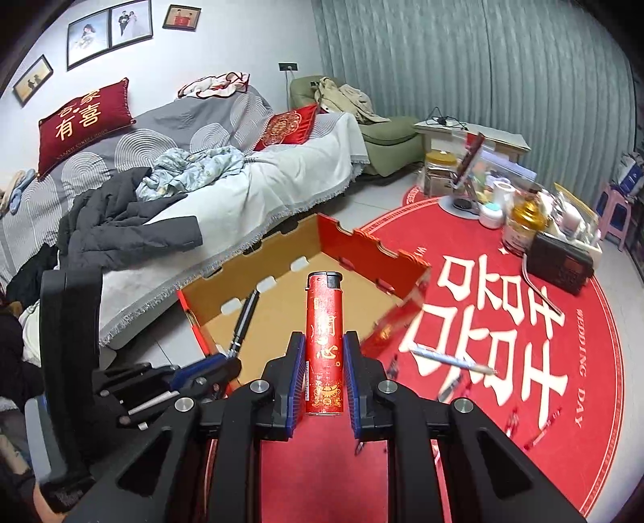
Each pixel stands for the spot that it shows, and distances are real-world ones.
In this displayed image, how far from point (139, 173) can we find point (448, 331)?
121.0 cm

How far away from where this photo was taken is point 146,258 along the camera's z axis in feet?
2.26

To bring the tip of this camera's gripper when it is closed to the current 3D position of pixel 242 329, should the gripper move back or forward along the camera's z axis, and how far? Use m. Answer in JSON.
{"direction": "forward", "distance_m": 0.069}

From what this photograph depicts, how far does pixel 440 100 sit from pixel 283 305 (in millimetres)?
2439

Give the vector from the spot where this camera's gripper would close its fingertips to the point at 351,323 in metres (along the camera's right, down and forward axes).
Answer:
(0.039, 0.037, 0.236)

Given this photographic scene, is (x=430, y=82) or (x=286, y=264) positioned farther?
(x=430, y=82)

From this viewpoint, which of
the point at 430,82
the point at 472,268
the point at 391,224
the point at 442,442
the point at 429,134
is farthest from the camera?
the point at 430,82

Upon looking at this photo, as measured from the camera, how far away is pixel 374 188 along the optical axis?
1828mm

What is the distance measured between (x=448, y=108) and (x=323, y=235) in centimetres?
226.8

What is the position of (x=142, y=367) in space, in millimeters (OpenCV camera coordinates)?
(-139, 71, 142)

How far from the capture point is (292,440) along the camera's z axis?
243 mm

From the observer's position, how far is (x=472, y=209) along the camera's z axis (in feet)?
1.92

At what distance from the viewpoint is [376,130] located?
1.58 meters

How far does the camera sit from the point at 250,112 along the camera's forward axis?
1413 mm

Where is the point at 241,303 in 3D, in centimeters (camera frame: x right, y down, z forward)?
(-14.9, 5.1, 42.7)

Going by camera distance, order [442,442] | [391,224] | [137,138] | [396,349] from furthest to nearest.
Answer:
1. [137,138]
2. [391,224]
3. [396,349]
4. [442,442]

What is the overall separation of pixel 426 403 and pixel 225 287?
382 mm

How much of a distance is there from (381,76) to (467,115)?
942 millimetres

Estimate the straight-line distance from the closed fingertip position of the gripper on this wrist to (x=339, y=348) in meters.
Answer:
0.01

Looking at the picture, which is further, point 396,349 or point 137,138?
point 137,138

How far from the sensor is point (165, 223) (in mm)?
730

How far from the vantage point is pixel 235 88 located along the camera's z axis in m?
1.28

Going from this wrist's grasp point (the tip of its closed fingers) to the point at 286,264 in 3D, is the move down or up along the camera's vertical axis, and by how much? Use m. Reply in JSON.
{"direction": "up", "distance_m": 0.056}

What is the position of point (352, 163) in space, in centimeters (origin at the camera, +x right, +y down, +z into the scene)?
(18.3, -73.1, 150.3)

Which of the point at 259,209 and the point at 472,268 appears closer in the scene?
the point at 472,268

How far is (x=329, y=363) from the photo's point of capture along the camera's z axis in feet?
0.37

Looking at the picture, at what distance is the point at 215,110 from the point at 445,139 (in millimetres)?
1475
